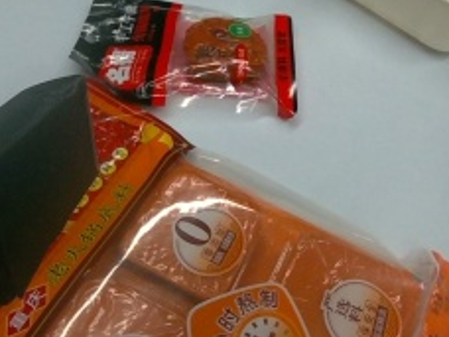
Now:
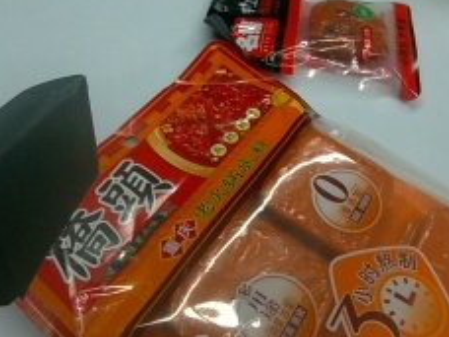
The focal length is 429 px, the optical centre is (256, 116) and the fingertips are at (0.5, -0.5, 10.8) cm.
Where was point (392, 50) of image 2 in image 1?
[270, 67]
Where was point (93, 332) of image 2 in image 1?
out of view
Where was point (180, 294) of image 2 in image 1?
out of view
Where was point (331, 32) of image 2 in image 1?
[205, 56]
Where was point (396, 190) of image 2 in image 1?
[264, 222]
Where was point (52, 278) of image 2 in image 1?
out of view
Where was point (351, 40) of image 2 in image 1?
[224, 63]
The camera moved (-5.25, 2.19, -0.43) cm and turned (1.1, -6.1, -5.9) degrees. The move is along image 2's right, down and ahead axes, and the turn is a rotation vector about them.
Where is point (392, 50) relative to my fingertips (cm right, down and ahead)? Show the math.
Same point in image 1: (270, 67)
Lens distortion: small
Corrected for the turn = (270, 67) rotated by (-1.1, 6.1, 5.9) degrees = (321, 79)
Disparity in x = 321 - 392 = -71 px
Pixels from centre = 321 - 256 = 65 px
Depth = (focal length × move right - pixels from centre × move ahead) / disparity = (429 × (-5.25) - 65 × (-0.43)) / (-71) = (-2252.25 - (-27.95)) / (-71) = -2224.3 / (-71) = 31.3 cm
Right of the camera = (x - centre x) × depth / focal length = (392 - 256) × 31.3 / 429 = 9.9 cm
Down from the camera = (y - centre y) × depth / focal length = (50 - 116) × 31.3 / 429 = -4.8 cm
From the fingertips = (right, down, depth) - fingertips = (9.9, -4.8, 31.3) - (0.5, -0.5, 10.8) = (9.4, -4.3, 20.5) cm
Between the fingers? no
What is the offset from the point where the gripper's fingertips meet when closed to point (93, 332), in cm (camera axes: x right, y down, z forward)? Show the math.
Same point in image 1: out of view, so can't triangulate
Depth by eye ≈ 17.2 cm
Right of the camera = (x - centre x) × depth / focal length = (93 - 256) × 17.2 / 429 = -6.5 cm
Down from the camera = (y - centre y) × depth / focal length = (332 - 116) × 17.2 / 429 = 8.7 cm
From the fingertips = (right, down, depth) - fingertips = (-6.5, 8.7, 17.2) - (0.5, -0.5, 10.8) = (-7.0, 9.2, 6.4) cm
Between the fingers? no
